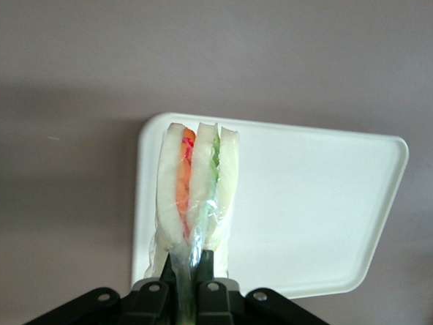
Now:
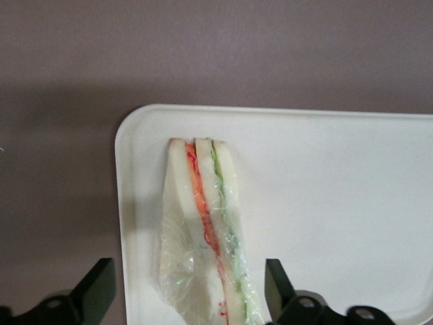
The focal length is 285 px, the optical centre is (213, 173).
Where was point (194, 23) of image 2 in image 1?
[202, 58]
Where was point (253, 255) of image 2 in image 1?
[231, 230]
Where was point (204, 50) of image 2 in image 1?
[207, 77]
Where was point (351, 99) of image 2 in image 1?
[306, 118]
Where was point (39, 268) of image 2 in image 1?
[66, 234]
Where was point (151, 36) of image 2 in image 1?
[171, 64]
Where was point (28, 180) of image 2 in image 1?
[67, 163]
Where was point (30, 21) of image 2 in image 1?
[87, 47]
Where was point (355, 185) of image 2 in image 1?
[307, 180]
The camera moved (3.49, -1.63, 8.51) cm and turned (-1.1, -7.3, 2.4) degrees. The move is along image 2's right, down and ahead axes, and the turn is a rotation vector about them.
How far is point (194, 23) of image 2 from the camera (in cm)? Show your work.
In image 1: (202, 58)
Lens distortion: small
With the camera's turn undone = (202, 58) rotated by (1.1, 7.3, -2.4) degrees = (233, 51)
Disparity in x = 233 - 194 = 39 px
Pixels from centre = 233 - 213 = 20 px
Depth = (focal length × move right - pixels from centre × move ahead) / disparity = (285 × 3.49 - 20 × 8.51) / 39 = (994.65 - 170.2) / 39 = 824.45 / 39 = 21.1 cm
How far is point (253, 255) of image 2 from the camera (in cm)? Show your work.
In image 1: (231, 230)
Lens distortion: small
With the camera's turn undone = (231, 230) rotated by (1.1, 7.3, -2.4) degrees = (270, 224)
Disparity in y = 224 - 255 = -31 px
Pixels from centre = 224 - 173 = 51 px
Depth = (focal length × move down - pixels from centre × move ahead) / disparity = (285 × (-1.63) - 51 × 8.51) / (-31) = (-464.55 - 434.01) / (-31) = -898.56 / (-31) = 29.0 cm
